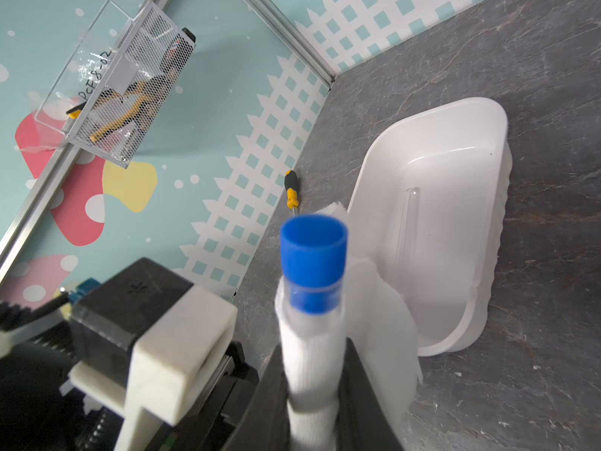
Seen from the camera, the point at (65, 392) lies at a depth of 0.139 metres.
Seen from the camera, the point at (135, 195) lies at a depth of 0.582 metres.
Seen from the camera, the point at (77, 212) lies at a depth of 0.539 metres.
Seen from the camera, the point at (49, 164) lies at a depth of 0.487 metres.
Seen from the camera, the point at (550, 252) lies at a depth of 0.210 metres.
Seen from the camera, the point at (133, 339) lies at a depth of 0.083 metres.
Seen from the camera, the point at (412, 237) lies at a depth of 0.317 metres.
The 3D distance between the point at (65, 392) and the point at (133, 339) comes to 0.101 metres.
